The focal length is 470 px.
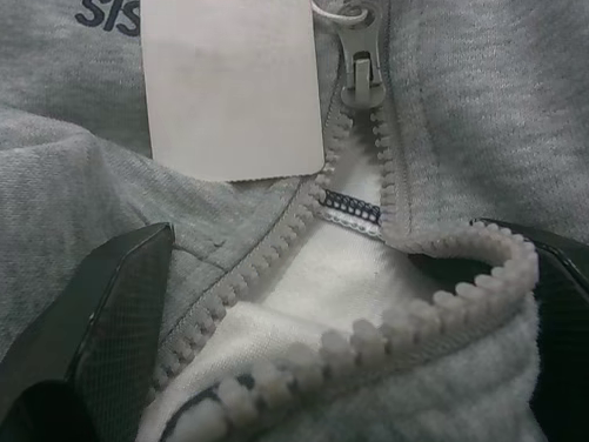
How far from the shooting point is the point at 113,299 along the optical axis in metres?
0.066

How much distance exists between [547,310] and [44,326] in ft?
0.241

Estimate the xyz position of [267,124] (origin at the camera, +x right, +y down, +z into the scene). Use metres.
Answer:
(-0.007, -0.023, 0.111)

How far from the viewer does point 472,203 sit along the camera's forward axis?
3.76 inches

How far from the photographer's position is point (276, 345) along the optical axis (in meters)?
0.088

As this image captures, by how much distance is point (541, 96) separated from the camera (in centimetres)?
9.8

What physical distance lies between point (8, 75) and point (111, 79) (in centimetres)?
2.6

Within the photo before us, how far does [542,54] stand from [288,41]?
0.187 feet

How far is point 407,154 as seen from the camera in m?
0.105

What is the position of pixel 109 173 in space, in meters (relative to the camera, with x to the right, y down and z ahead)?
(-0.039, -0.010, 0.096)

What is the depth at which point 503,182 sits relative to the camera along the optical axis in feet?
0.310

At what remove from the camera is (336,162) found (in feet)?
0.370

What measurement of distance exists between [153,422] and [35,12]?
0.108 meters

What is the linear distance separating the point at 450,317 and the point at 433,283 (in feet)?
0.130

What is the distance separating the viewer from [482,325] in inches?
2.46

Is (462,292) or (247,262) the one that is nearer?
(462,292)

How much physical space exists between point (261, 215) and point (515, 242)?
5.2 cm

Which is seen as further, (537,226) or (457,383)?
(537,226)

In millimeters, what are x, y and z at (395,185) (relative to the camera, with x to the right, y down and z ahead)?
(22, -8, 104)

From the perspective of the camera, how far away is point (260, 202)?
106mm

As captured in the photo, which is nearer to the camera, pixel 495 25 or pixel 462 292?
pixel 462 292
